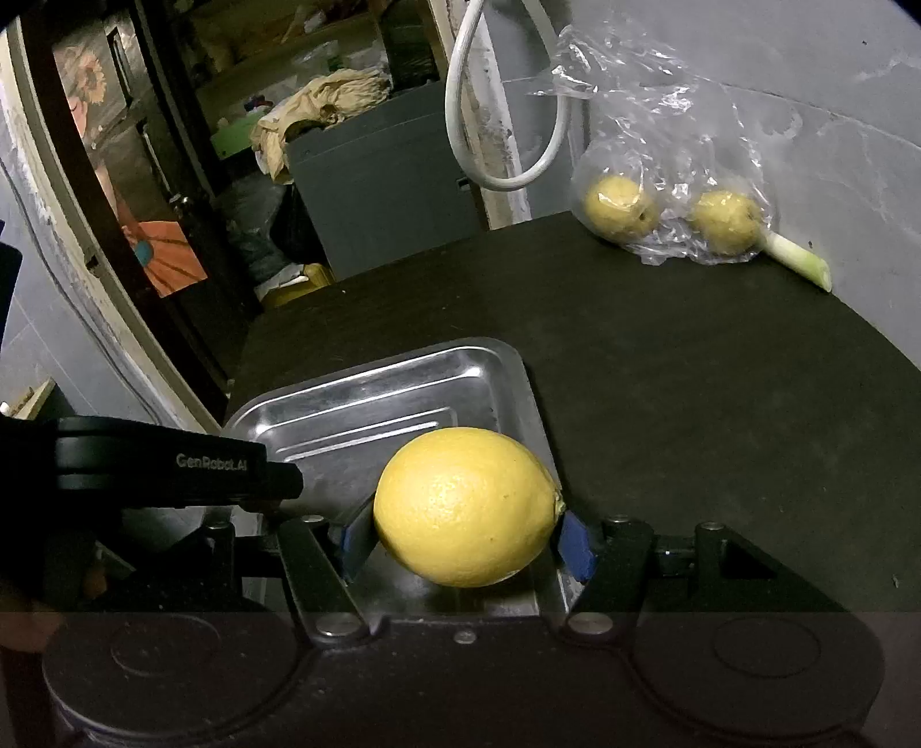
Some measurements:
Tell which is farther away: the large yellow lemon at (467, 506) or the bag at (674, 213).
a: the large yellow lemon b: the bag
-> b
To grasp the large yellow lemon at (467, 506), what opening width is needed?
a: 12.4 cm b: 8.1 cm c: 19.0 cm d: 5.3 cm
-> d
